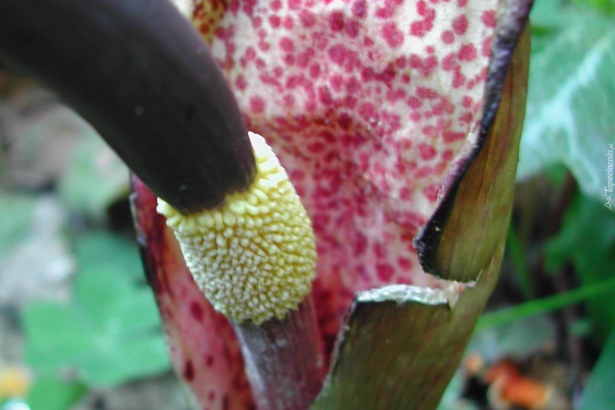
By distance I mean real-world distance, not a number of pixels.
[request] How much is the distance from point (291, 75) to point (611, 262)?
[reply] roughly 7.0 centimetres
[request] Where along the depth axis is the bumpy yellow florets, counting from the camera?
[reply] roughly 11.3 centimetres
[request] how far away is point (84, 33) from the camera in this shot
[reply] roughly 9.4 centimetres
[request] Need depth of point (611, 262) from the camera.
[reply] roughly 16.1 centimetres
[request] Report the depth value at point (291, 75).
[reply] roughly 13.1 centimetres
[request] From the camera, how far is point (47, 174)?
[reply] roughly 26.4 centimetres
